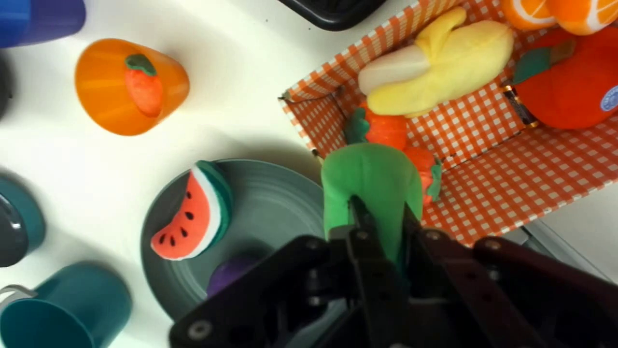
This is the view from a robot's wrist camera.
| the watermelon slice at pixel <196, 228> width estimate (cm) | 5.0 |
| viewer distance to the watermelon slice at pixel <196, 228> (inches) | 13.6 |
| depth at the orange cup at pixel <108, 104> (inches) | 12.3 |
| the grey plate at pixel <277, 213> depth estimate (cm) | 38.8 |
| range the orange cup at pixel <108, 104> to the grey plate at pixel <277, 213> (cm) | 19.2 |
